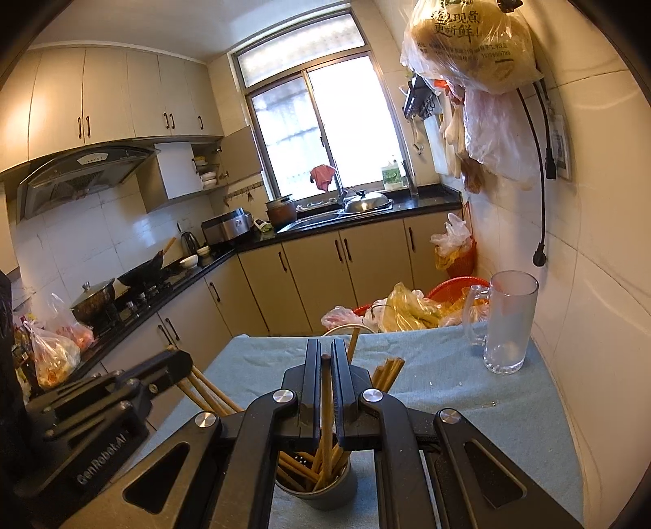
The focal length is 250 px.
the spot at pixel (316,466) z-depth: 0.205 metres
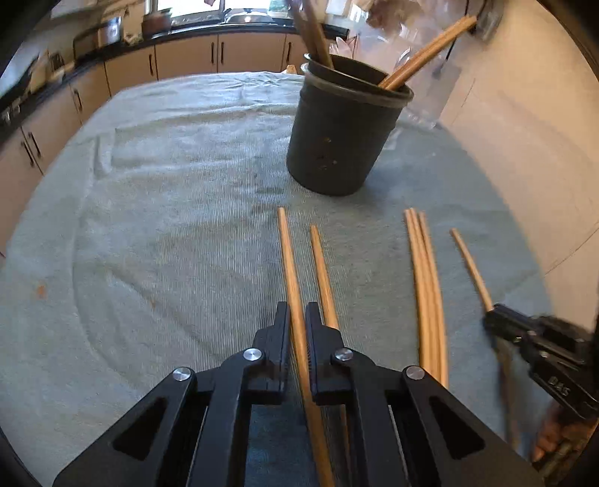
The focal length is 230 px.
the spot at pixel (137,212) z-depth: 0.143 metres
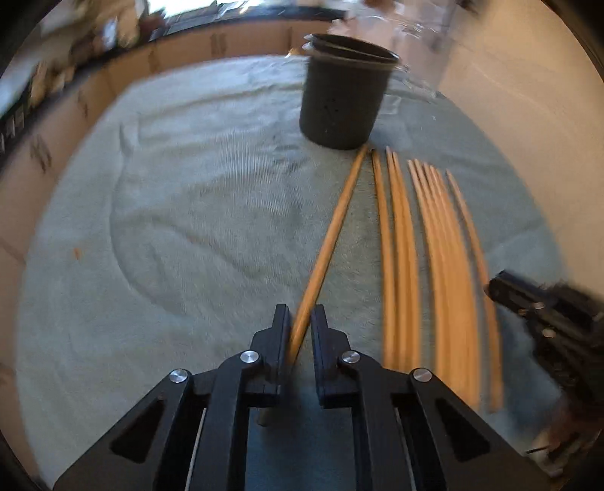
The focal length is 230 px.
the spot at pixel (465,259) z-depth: 0.151 metres
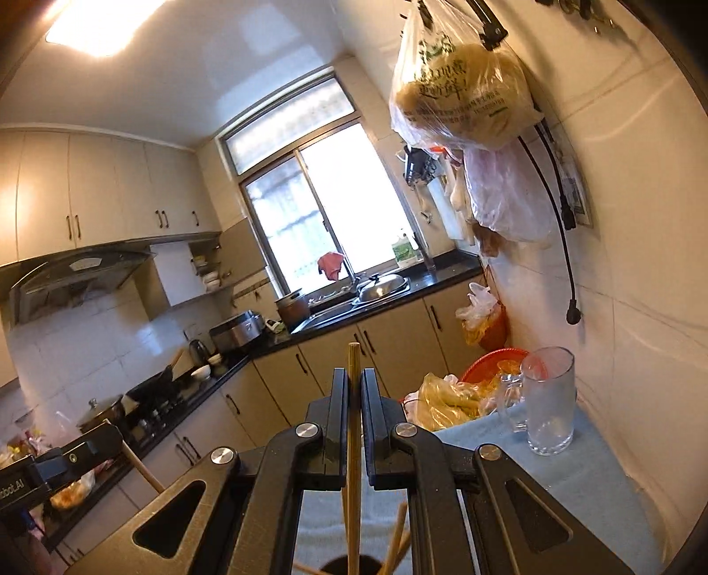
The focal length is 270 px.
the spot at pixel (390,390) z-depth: 1.454 metres
